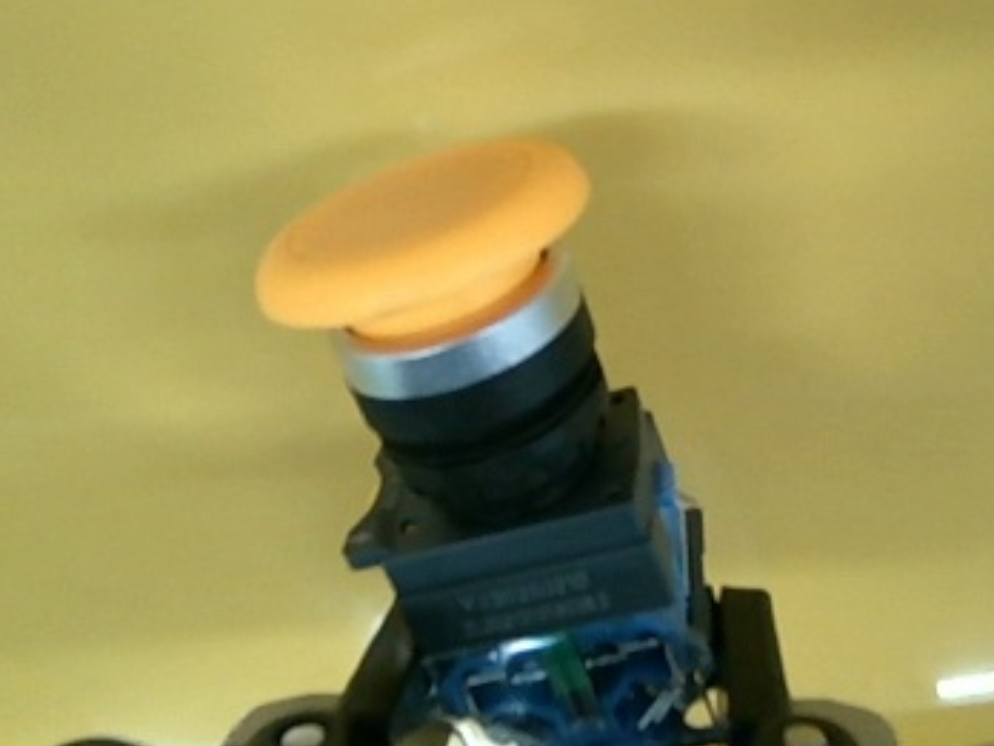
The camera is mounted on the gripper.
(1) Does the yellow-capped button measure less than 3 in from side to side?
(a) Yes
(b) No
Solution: (a)
